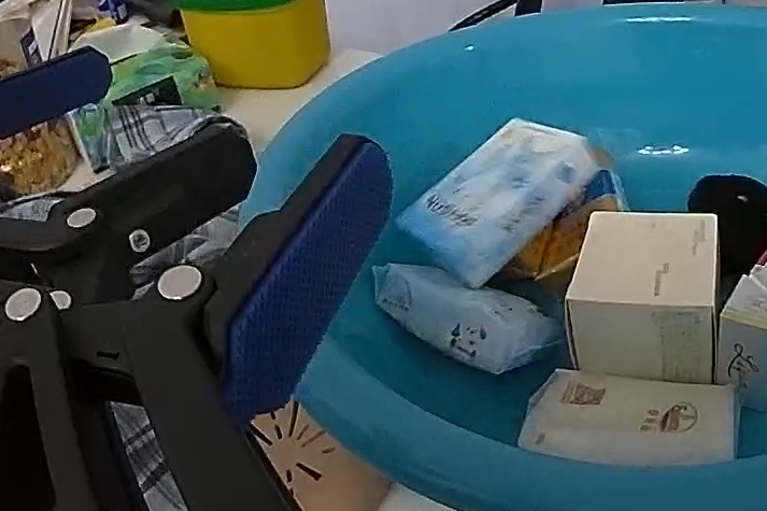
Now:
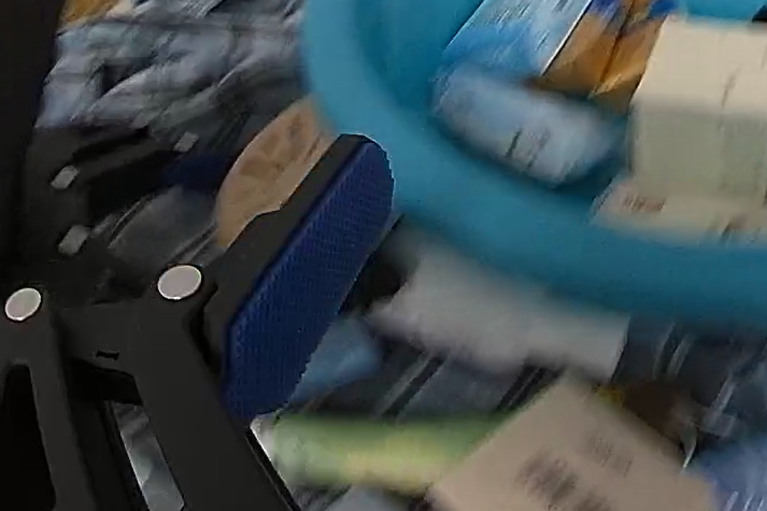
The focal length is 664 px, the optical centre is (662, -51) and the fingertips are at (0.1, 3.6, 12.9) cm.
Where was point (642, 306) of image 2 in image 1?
out of view
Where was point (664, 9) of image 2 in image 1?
[600, 188]
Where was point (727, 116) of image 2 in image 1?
[661, 306]
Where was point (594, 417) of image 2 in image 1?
out of view
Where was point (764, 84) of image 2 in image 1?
[696, 272]
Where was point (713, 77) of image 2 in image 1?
[645, 269]
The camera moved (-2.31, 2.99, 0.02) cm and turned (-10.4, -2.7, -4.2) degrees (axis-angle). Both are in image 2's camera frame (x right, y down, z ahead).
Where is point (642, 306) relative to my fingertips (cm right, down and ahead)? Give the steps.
In image 1: out of view, so can't triangulate
Estimated depth ≈ 12.5 cm
Right of the camera ≈ -0.4 cm
Down from the camera ≈ 7.5 cm
Offset = (right, down, depth) − fingertips = (-0.4, 7.5, 12.5) − (0.1, 3.6, 12.9) = (-0.5, 3.9, -0.4) cm
If I closed now, would that point be between the fingertips? no
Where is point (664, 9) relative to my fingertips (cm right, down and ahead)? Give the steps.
In image 1: (600, 188)
Lens distortion: too large to triangulate
Estimated depth ≈ 34.7 cm
Right of the camera = (x − centre x) × depth / focal length = (664 − 662) × 34.7 / 664 = 0.1 cm
Down from the camera = (y − centre y) × depth / focal length = (9 − (-51)) × 34.7 / 664 = 3.1 cm
Offset = (right, down, depth) − fingertips = (0.1, 3.1, 34.7) − (0.1, 3.6, 12.9) = (0.0, -0.5, 21.8) cm
If I closed now, would that point be between the fingertips? no
